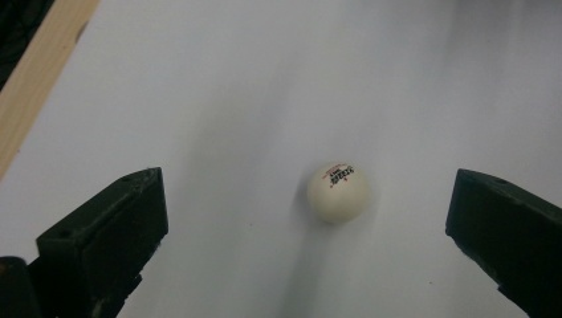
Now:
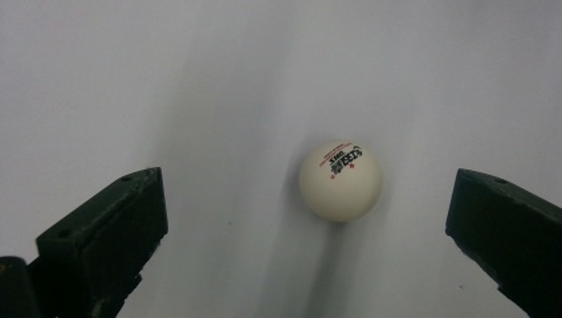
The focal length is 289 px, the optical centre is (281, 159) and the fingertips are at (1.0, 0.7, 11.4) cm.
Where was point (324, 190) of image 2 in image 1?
[324, 196]
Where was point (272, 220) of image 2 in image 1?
[283, 223]
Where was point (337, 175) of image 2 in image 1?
[335, 185]
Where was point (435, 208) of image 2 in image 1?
[416, 213]
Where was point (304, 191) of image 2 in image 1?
[310, 199]
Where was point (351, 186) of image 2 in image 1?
[346, 193]
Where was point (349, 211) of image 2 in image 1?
[344, 213]
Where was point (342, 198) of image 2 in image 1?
[339, 202]
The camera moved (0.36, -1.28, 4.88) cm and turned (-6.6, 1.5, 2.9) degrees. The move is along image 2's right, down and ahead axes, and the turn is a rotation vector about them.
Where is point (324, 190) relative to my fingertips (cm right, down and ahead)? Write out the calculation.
In image 1: (324, 196)
Lens distortion: small
Corrected for the turn = (324, 196) rotated by (6.6, -1.5, -2.9) degrees = (317, 160)
Parallax in y = 160 - 190 = -30 px
Pixels from centre = 160 - 159 = 1 px
Depth = (focal length * move down - pixels from centre * move ahead) / parallax = (289 * (-1.28) - 1 * 4.88) / (-30) = (-369.92 - 4.88) / (-30) = -374.8 / (-30) = 12.5 cm
Right of the camera = (x - centre x) * depth / focal length = (324 - 281) * 12.5 / 289 = 1.9 cm
Down from the camera = (y - centre y) * depth / focal length = (190 - 159) * 12.5 / 289 = 1.3 cm
From the fingertips = (right, down, depth) - fingertips = (1.9, 1.3, 12.5) - (1.0, 0.7, 11.4) = (0.9, 0.6, 1.1) cm
Between the fingers? maybe
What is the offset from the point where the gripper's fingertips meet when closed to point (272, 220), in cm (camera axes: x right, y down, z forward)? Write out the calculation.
In image 1: (283, 223)
Lens distortion: small
Corrected for the turn = (283, 223) rotated by (6.6, -1.5, -2.9) degrees = (278, 189)
Parallax in y = 189 - 220 = -31 px
Pixels from centre = 189 - 159 = 30 px
Depth = (focal length * move down - pixels from centre * move ahead) / parallax = (289 * (-1.28) - 30 * 4.88) / (-31) = (-369.92 - 146.4) / (-31) = -516.32 / (-31) = 16.7 cm
Right of the camera = (x - centre x) * depth / focal length = (272 - 281) * 16.7 / 289 = -0.5 cm
Down from the camera = (y - centre y) * depth / focal length = (220 - 159) * 16.7 / 289 = 3.5 cm
From the fingertips = (right, down, depth) - fingertips = (-0.5, 3.5, 16.7) - (1.0, 0.7, 11.4) = (-1.5, 2.8, 5.3) cm
Between the fingers? no
